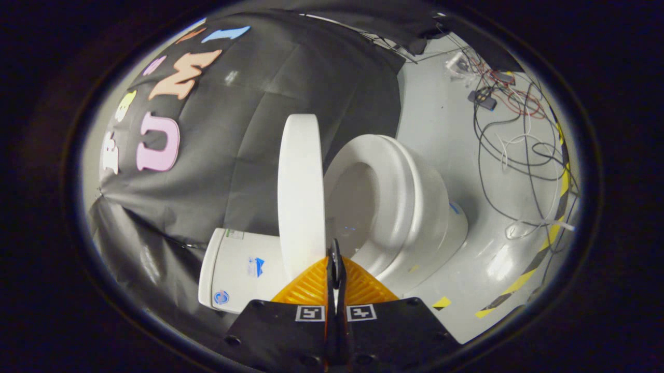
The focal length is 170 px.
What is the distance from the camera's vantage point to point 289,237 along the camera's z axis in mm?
136

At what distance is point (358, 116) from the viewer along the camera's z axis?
26.48 inches

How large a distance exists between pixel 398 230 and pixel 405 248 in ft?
0.09

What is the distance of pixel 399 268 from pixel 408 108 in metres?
0.87

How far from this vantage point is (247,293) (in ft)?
0.99

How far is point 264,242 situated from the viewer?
0.49 meters

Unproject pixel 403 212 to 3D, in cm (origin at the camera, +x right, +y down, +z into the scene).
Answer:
(7.4, 2.5, 17.7)

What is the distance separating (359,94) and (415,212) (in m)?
0.70

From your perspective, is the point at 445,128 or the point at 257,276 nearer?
the point at 257,276

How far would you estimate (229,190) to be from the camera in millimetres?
618

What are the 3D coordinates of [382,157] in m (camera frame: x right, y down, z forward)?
(0.064, -0.057, 0.224)

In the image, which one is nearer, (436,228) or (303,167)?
(303,167)

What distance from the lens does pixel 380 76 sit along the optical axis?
0.64 m

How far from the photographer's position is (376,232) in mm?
208

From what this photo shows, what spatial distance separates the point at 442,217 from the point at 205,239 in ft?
3.06

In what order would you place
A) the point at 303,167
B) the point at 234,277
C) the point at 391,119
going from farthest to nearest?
the point at 391,119
the point at 234,277
the point at 303,167

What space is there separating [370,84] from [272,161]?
1.985 ft

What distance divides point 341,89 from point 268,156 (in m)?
0.45

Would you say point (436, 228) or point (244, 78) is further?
point (244, 78)

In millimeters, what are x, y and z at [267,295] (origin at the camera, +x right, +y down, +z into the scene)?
(-171, 289, 323)

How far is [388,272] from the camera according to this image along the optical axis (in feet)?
0.63

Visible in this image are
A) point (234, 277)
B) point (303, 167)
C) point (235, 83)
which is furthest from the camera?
point (235, 83)

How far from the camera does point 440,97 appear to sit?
0.52 m
